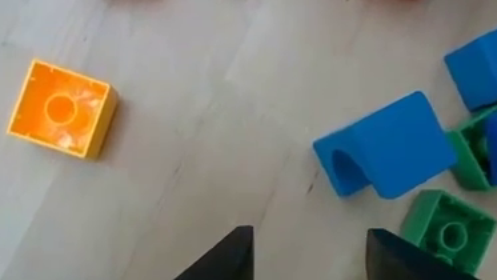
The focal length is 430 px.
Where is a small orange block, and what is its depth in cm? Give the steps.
Position in the image: (64, 108)
Edges: (51, 147), (76, 74)
Size in the image = √((76 - 51)² + (147 - 74)²) = 77 px
Real size ≈ 3.1 cm
Distance = focal length × real size / size in the image = 430 × 3.1 / 77 = 17.3 cm
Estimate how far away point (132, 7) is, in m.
0.199
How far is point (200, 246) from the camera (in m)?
0.200
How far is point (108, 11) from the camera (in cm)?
19.8
